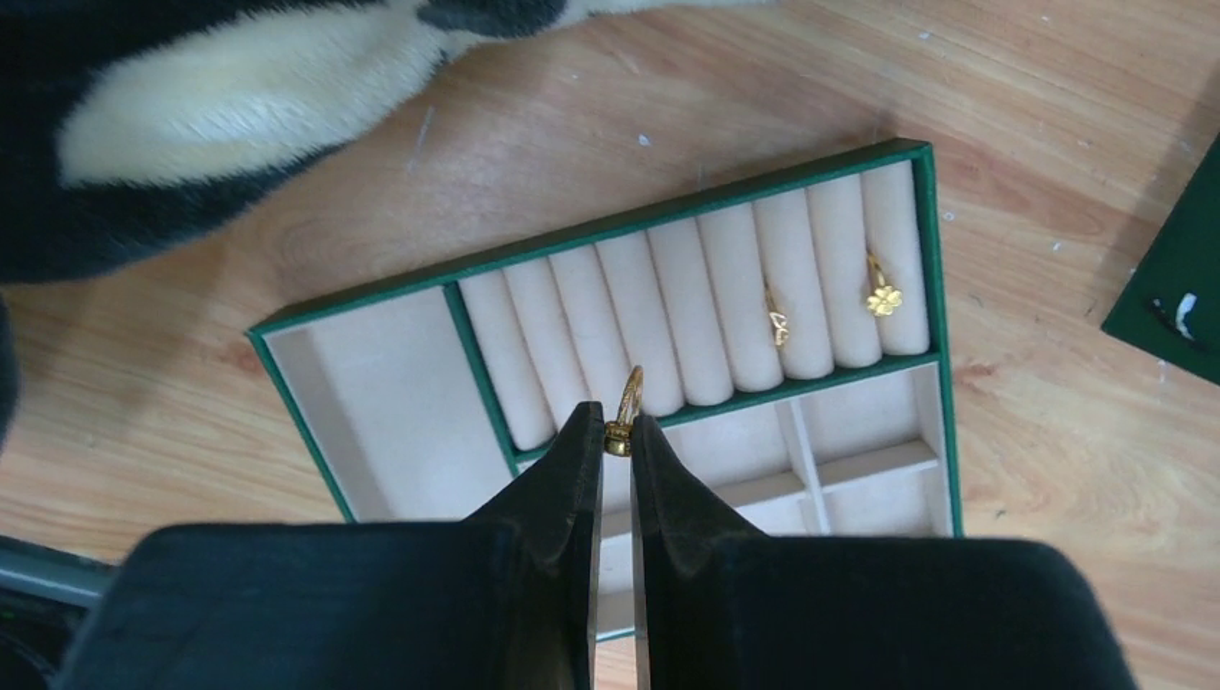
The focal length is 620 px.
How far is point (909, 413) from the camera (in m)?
0.227
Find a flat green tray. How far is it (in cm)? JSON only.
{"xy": [922, 216], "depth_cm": 18.4}
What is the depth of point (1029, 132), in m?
0.195
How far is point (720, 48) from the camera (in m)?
0.186
